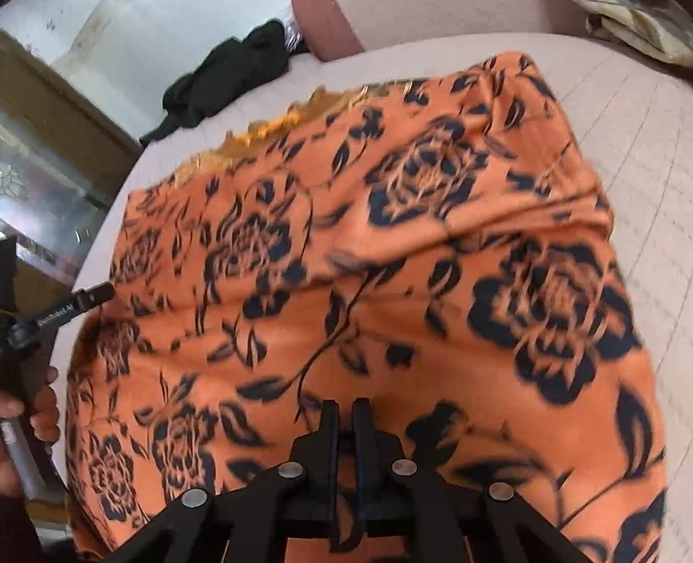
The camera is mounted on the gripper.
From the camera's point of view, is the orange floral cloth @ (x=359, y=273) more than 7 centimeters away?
Yes.
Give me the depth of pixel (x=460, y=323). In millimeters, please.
~121 millimeters.
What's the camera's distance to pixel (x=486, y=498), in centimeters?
~5.7 centimeters.
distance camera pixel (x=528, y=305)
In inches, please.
~4.4 inches.
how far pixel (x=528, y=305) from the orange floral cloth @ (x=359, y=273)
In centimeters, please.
~8.1 centimeters.
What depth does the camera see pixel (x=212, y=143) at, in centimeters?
~40.8 centimeters.
